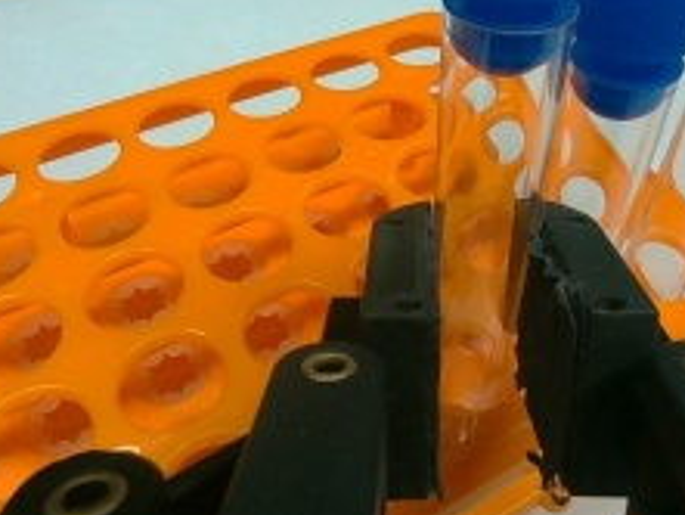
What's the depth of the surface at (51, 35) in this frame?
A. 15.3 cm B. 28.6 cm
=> B
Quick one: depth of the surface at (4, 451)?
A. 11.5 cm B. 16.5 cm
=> A
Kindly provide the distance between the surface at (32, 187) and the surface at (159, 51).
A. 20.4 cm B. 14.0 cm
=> B
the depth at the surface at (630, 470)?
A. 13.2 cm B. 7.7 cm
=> B
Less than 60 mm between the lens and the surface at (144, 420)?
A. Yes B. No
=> B
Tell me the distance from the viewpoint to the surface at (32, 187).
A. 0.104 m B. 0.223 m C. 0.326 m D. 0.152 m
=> D
